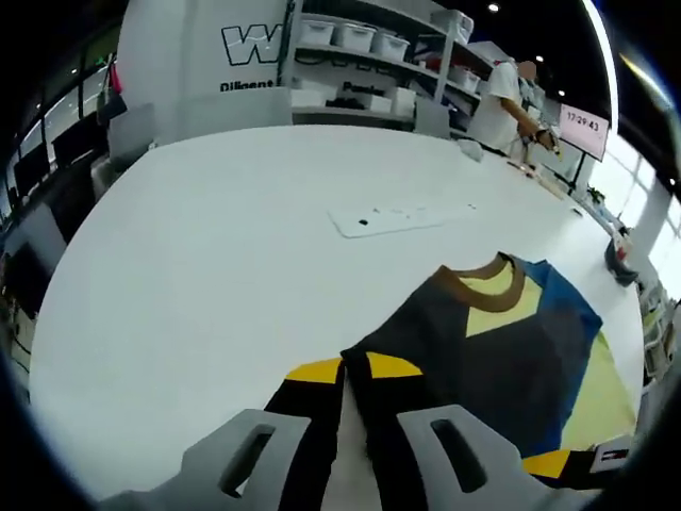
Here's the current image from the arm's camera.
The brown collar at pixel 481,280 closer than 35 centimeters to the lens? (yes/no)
yes

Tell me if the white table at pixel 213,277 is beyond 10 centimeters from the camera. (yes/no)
yes

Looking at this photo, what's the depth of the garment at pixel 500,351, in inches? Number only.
5.6

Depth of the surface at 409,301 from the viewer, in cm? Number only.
17.8

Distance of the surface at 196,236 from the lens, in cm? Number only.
20.8

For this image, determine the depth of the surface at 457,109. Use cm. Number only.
244.5

